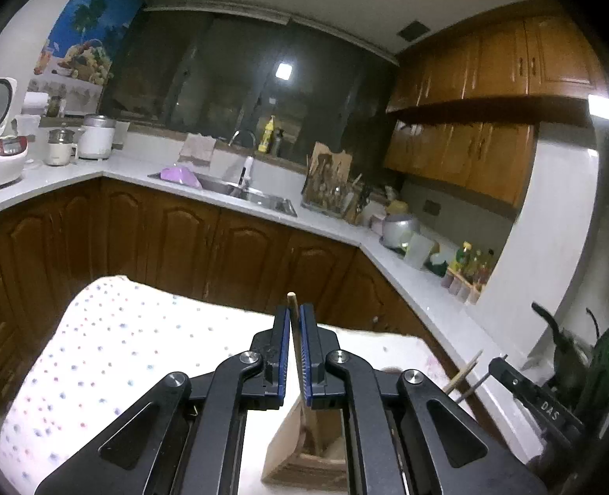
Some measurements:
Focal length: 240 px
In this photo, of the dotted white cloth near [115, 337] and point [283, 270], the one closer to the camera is the dotted white cloth near [115, 337].
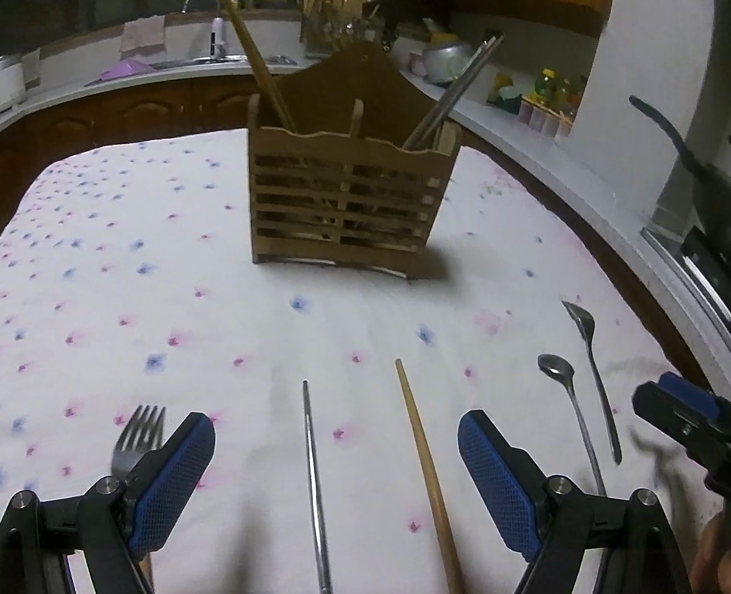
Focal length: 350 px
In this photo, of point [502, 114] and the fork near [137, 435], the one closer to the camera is the fork near [137, 435].
